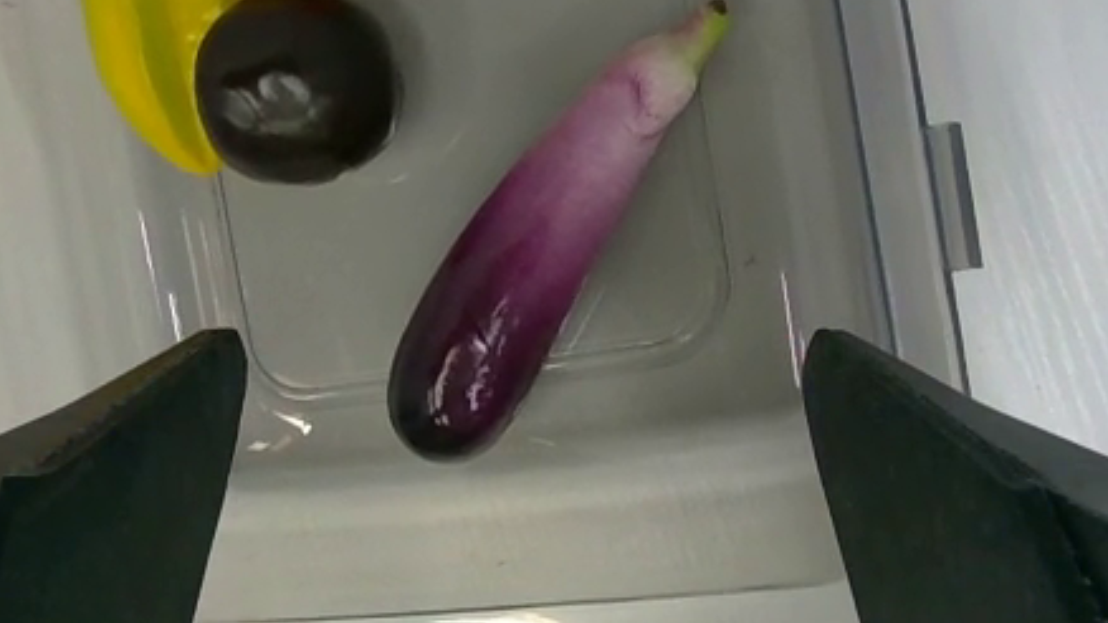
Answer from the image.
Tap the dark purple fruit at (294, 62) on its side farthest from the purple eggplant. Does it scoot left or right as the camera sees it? right
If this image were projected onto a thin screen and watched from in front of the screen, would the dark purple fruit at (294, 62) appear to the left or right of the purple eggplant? left
